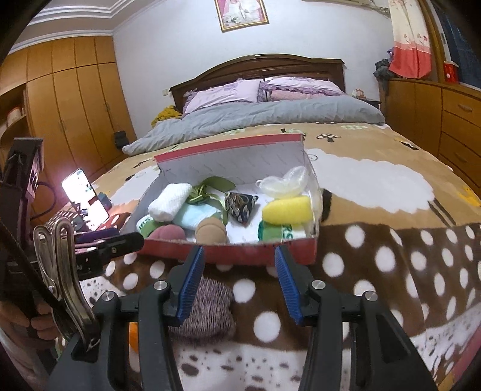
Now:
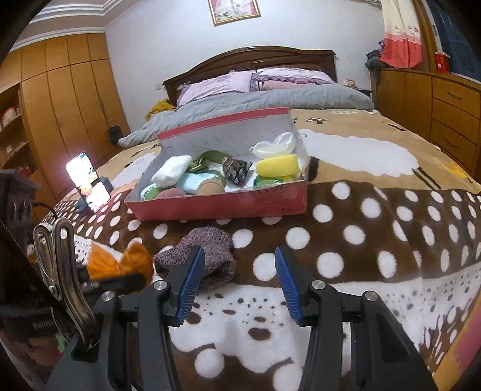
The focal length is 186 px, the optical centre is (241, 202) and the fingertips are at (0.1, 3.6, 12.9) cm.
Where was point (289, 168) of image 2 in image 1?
[301, 215]
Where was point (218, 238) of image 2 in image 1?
[218, 295]
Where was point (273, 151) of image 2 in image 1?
[283, 190]
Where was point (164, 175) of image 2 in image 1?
[160, 210]
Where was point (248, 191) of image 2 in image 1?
[253, 245]
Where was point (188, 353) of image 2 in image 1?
out of view
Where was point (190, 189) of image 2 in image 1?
[189, 225]
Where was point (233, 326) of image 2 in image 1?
[230, 382]
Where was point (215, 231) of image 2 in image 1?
[214, 286]
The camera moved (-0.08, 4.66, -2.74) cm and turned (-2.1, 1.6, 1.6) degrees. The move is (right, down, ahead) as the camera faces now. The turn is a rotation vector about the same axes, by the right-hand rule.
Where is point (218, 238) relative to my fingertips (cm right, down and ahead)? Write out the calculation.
Same point in image 1: (218, 295)
Lens distortion: too large to triangulate
Estimated depth ≈ 19.3 cm
Right of the camera = (x − centre x) × depth / focal length = (218 − 241) × 19.3 / 186 = -2.4 cm
Down from the camera = (y − centre y) × depth / focal length = (238 − 202) × 19.3 / 186 = 3.7 cm
From the fingertips = (right, down, depth) − fingertips = (-2.4, 3.7, 19.3) − (0.1, 3.6, 12.9) = (-2.5, 0.1, 6.4) cm
If I closed now, would that point be between the fingertips? no
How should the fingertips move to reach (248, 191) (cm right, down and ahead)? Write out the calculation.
Same point in image 1: (253, 245)
Lens distortion: small
Without the rotation = (253, 245) rotated by (2.1, -1.6, -1.6) degrees = (249, 238)
Disparity in y = 238 − 191 = 47 px
Pixels from centre = 238 − 202 = 36 px
Depth = (focal length × move down − pixels from centre × move ahead) / disparity = (186 × 4.66 − 36 × (-2.74)) / 47 = (866.76 − (-98.64)) / 47 = 965.4 / 47 = 20.5 cm
Right of the camera = (x − centre x) × depth / focal length = (248 − 241) × 20.5 / 186 = 0.8 cm
Down from the camera = (y − centre y) × depth / focal length = (191 − 202) × 20.5 / 186 = -1.2 cm
From the fingertips = (right, down, depth) − fingertips = (0.8, -1.2, 20.5) − (0.1, 3.6, 12.9) = (0.7, -4.8, 7.6) cm
If I closed now, would that point be between the fingertips? no
